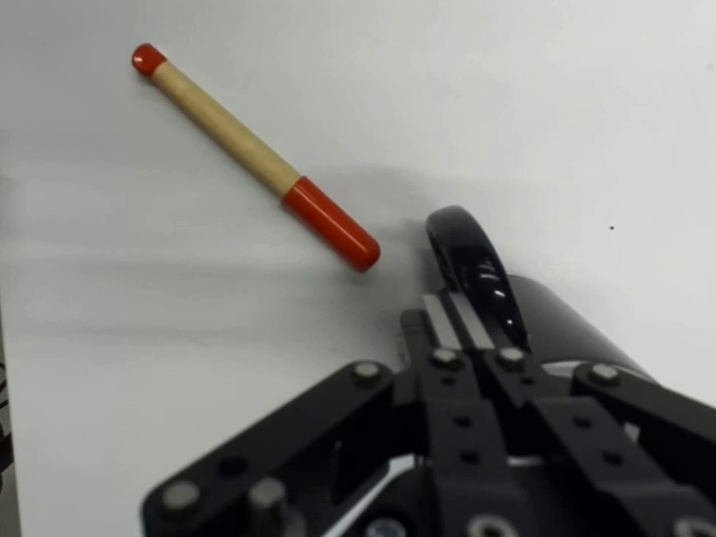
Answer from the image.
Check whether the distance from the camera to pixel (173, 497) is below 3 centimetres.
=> No
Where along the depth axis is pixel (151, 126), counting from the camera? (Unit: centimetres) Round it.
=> Looks like 24 centimetres.
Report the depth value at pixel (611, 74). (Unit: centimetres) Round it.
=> It's roughly 23 centimetres from the lens.
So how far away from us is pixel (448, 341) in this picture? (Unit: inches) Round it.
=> Looks like 6 inches.
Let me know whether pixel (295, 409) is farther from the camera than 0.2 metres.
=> No
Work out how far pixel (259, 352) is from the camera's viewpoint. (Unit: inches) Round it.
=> I'd estimate 11 inches.
